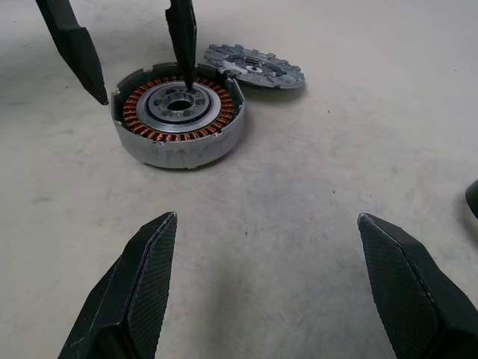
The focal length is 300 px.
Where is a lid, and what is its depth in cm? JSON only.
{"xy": [255, 67], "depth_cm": 24.7}
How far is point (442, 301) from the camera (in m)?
0.063
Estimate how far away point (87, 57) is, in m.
0.185
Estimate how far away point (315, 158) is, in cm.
20.6
